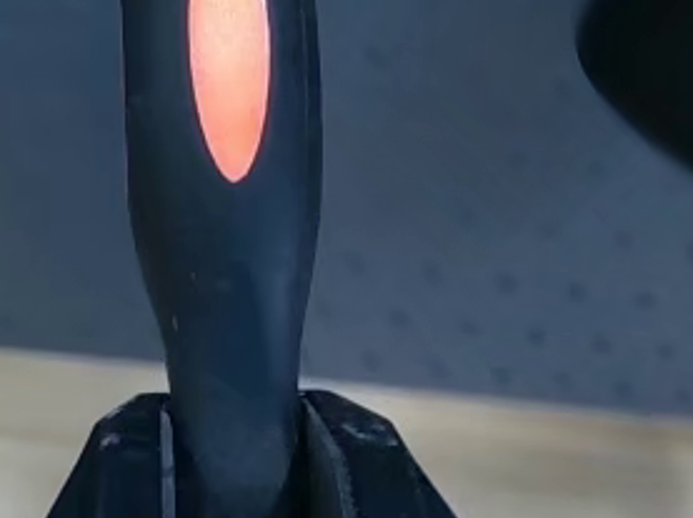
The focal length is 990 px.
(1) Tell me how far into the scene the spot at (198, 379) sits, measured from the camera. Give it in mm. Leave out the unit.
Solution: 108
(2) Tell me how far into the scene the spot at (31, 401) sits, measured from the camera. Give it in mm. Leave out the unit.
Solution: 291
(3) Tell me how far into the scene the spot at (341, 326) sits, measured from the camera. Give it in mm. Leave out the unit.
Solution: 308
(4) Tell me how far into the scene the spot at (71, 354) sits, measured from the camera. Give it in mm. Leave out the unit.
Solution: 299
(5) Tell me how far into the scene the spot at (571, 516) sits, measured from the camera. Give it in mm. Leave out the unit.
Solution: 338
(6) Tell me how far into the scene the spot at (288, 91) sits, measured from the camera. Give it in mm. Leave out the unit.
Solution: 113
